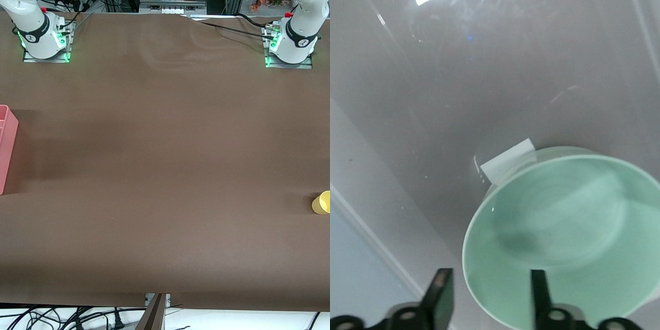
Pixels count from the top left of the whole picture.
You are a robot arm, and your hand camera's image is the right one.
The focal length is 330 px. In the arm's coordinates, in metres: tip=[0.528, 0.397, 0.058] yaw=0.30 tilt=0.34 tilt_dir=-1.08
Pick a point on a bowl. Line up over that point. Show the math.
Bowl: pixel (578, 235)
Spot straight below the gripper: (489, 224)
Offset right in the image ≈ 0.060 m
Offset up in the image ≈ -0.016 m
Image right, in the arm's axes = (cos(yaw), sin(yaw)) = (cos(0.30), sin(0.30)) = (0.955, 0.296)
Image up, in the arm's axes = (-sin(yaw), cos(yaw)) = (-0.296, 0.955)
Move = offset right * image right + offset up * image up = 0.060 * (0.955, 0.296) + (-0.016) * (-0.296, 0.955) = (0.062, 0.002) m
New position = tip + move = (0.528, 0.397) + (0.062, 0.002) = (0.590, 0.399) m
Length of the move = sqrt(0.062^2 + 0.002^2) = 0.062 m
Already lined up (within 0.02 m)? 0.062 >= 0.02, so no
